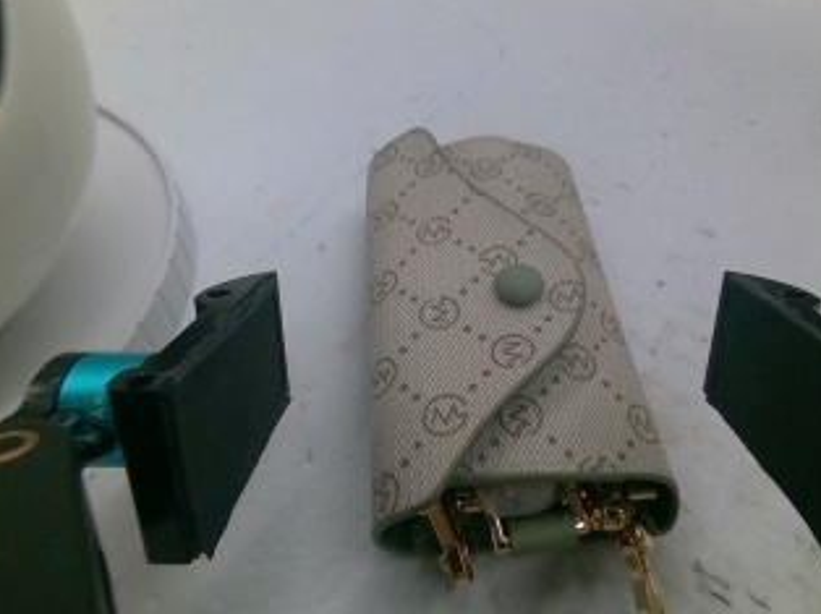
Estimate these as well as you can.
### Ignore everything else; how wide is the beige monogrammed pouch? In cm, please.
5.4 cm

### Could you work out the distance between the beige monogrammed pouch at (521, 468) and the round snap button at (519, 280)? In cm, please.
3.7 cm

